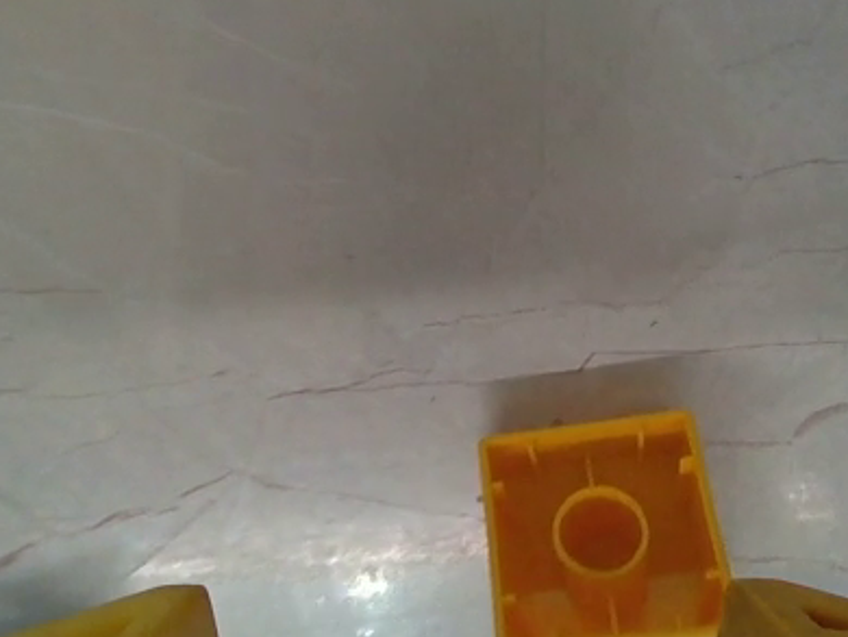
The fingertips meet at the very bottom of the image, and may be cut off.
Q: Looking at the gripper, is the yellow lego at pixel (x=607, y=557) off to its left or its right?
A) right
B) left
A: A) right
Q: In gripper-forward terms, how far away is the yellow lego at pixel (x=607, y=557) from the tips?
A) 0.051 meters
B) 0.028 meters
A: B) 0.028 meters
